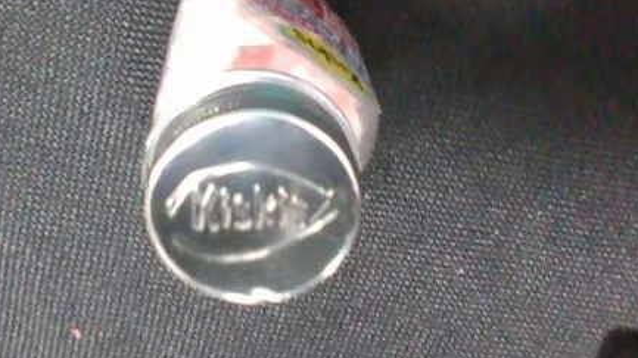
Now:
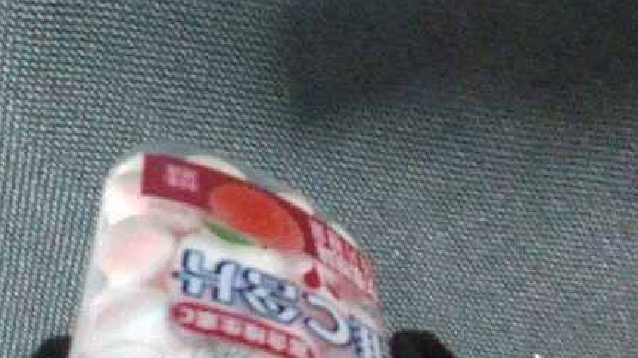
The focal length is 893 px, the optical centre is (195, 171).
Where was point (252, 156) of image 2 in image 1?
hidden
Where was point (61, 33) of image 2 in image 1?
hidden
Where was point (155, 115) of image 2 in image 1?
hidden
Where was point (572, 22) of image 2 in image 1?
out of view
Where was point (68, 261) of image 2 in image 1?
hidden
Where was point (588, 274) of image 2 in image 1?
out of view
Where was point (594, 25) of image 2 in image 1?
out of view
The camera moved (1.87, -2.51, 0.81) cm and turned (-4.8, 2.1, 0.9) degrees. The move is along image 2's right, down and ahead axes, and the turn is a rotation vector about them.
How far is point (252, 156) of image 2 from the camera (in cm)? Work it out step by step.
Match in image 1: hidden, so can't triangulate
Depth ≈ 20.9 cm
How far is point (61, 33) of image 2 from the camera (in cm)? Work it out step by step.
Match in image 1: hidden, so can't triangulate
Depth ≈ 19.6 cm
